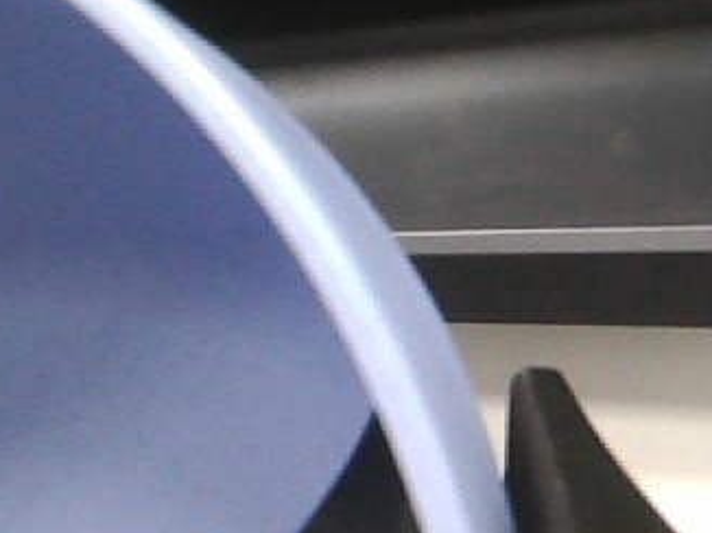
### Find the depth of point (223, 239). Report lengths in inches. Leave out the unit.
5.5

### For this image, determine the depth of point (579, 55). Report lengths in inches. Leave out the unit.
12.7

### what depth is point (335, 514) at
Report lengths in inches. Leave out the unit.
3.5

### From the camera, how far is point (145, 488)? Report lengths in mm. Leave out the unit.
153

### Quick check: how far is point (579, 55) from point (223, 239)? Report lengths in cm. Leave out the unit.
21.1

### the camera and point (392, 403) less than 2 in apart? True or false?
False.

